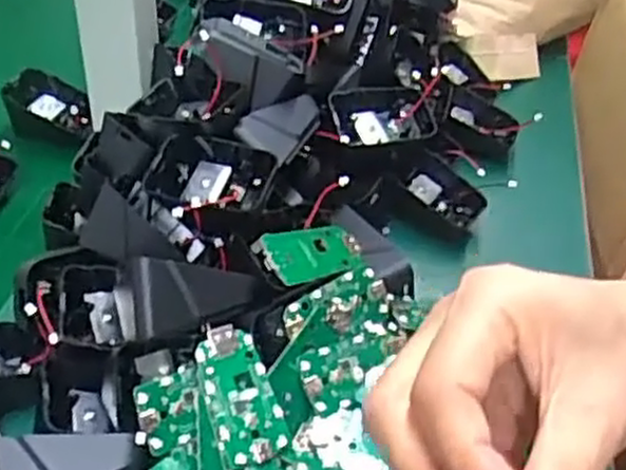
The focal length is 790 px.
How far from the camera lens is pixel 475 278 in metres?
0.23

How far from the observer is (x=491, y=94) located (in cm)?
62.7

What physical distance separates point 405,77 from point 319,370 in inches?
9.80

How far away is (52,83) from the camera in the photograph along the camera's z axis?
0.61 metres

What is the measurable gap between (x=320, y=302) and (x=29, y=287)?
0.15 metres

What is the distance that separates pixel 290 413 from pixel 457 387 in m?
0.20

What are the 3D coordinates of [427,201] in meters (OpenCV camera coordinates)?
(0.080, -0.024, 0.544)

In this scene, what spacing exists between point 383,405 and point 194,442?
0.18 m

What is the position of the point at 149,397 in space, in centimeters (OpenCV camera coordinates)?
(-7.5, 7.4, 37.0)

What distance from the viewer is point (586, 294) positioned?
23.7cm

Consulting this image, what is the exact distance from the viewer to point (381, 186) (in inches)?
20.85

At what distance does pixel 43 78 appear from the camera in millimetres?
603

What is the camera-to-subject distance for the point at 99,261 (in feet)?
1.40

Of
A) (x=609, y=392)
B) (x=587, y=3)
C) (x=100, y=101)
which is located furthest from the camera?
(x=587, y=3)

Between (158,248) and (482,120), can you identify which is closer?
(158,248)

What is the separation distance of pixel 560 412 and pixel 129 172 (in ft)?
1.00

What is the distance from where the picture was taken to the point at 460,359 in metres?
0.21

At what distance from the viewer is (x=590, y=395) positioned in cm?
21.9

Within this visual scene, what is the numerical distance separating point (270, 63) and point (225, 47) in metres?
0.03

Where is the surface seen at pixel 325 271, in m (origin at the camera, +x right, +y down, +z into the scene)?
(0.007, 0.020, 0.436)

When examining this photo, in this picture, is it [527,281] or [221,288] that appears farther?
[221,288]

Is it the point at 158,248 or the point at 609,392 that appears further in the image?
the point at 158,248

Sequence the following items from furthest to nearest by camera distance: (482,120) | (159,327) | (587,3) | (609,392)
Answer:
(587,3), (482,120), (159,327), (609,392)
